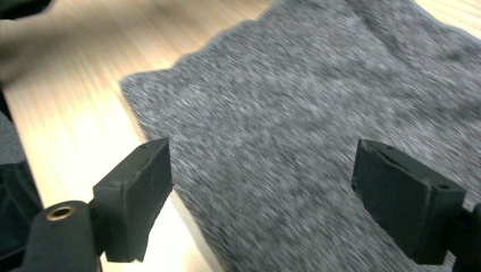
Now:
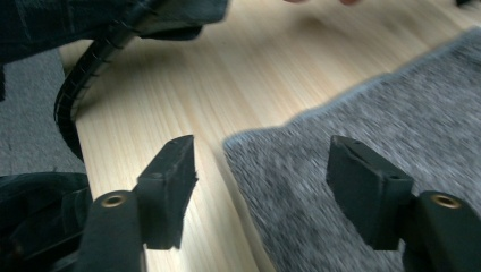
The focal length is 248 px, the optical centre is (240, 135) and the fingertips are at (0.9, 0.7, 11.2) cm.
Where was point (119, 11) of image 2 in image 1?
out of view
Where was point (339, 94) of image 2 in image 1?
[212, 38]
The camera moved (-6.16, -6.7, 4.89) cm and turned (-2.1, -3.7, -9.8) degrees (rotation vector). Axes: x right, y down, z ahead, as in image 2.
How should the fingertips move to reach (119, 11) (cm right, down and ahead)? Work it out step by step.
Match in image 1: out of view, so can't triangulate
Depth by eye ≈ 12.1 cm
Right of the camera = (x - centre x) × depth / focal length = (119 - 240) × 12.1 / 248 = -5.9 cm
Down from the camera = (y - centre y) × depth / focal length = (11 - 135) × 12.1 / 248 = -6.0 cm
Offset = (right, down, depth) - fingertips = (-5.9, -6.0, 12.1) - (0.9, 0.7, 11.2) = (-6.8, -6.7, 0.9) cm
Is that point where the fingertips would close? no
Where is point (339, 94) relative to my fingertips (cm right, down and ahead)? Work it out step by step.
Match in image 1: (212, 38)
Lens distortion: small
Without the rotation = (212, 38) rotated by (2.1, 3.7, 9.8) degrees = (246, 26)
Shift in x = 246 - 339 = -93 px
Pixels from centre = 246 - 240 = 6 px
Depth = (focal length × move right - pixels from centre × move ahead) / shift = (248 × (-6.16) - 6 × 4.89) / (-93) = (-1527.68 - 29.34) / (-93) = -1557.02 / (-93) = 16.7 cm
Right of the camera = (x - centre x) × depth / focal length = (339 - 240) × 16.7 / 248 = 6.7 cm
Down from the camera = (y - centre y) × depth / focal length = (94 - 135) × 16.7 / 248 = -2.8 cm
Offset = (right, down, depth) - fingertips = (6.7, -2.8, 16.7) - (0.9, 0.7, 11.2) = (5.8, -3.5, 5.5) cm
Is that point where the fingertips would close? no
